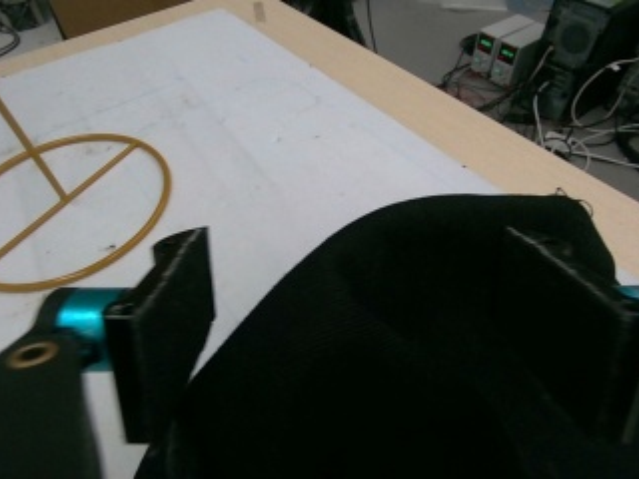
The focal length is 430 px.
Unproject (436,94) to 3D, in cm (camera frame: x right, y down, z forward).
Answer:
(10.9, -13.6, 40.9)

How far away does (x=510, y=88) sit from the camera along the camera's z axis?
1550 mm

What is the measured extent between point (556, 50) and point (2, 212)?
1489 mm

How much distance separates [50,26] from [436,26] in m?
1.690

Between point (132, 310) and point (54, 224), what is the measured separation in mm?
275

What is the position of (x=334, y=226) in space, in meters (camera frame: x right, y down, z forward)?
(0.009, -0.008, 0.279)

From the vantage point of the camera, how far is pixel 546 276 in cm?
9.0

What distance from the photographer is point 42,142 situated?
36.4cm

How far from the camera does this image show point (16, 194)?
32.2 centimetres

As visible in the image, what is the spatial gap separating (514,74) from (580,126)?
0.951 feet

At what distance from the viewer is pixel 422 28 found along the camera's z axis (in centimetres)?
195.8

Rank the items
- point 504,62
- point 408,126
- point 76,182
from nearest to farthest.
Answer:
point 76,182
point 408,126
point 504,62

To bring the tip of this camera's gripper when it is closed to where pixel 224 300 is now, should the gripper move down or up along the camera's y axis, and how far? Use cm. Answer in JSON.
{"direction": "down", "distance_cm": 2.7}

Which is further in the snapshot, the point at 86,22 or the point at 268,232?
the point at 86,22

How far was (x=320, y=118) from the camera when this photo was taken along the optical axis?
0.361m

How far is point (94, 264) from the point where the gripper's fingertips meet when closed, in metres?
0.214

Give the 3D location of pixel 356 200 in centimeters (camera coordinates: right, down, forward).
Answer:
(2.5, -2.6, 29.5)

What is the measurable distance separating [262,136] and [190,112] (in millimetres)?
80

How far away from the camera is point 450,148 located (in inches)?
13.90

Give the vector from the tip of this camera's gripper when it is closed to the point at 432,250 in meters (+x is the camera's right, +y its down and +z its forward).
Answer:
(0.026, -0.005, 0.010)

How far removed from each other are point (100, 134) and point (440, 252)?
1.104 ft

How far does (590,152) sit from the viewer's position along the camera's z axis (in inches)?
52.32

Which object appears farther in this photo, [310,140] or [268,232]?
[310,140]

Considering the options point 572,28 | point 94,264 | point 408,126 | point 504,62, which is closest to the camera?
point 94,264

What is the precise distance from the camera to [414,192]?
0.298m

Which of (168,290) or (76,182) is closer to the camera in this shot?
(168,290)

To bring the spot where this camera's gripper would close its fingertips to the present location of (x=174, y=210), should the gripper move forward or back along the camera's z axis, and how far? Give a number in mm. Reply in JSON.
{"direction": "forward", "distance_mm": 186}
